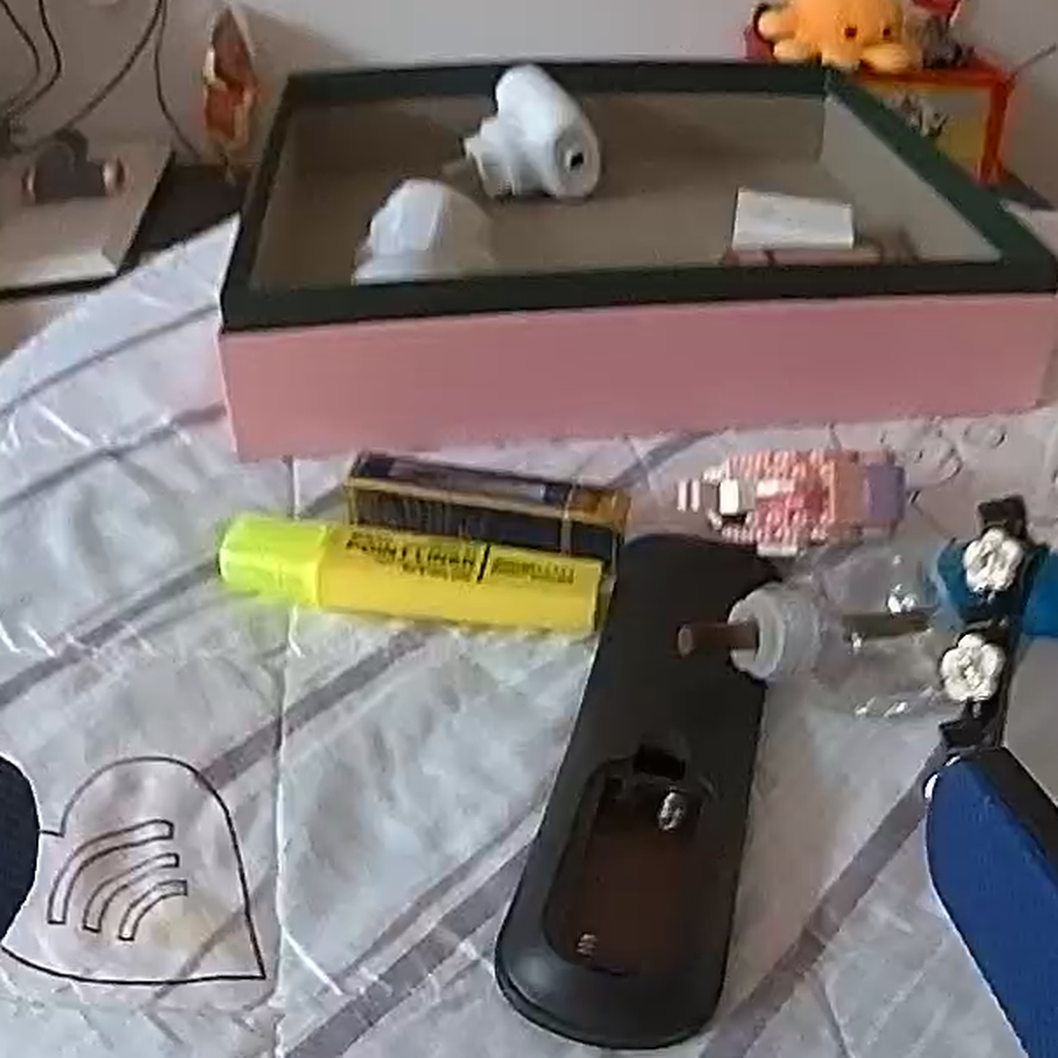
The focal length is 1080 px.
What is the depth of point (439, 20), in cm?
133.4
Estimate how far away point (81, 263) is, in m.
1.099
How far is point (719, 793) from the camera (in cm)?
21.7
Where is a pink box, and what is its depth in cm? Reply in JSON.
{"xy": [609, 319], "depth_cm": 31.9}
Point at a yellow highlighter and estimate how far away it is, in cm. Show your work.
Location: (308, 563)
Opposite edges: (219, 553), (599, 597)
Apparent size = sqrt((599 - 219)^2 + (597 - 553)^2) = 383 px
True size: about 10.1 cm
Distance = focal length * true size / apparent size = 1080 * 10.1 / 383 = 28.5 cm
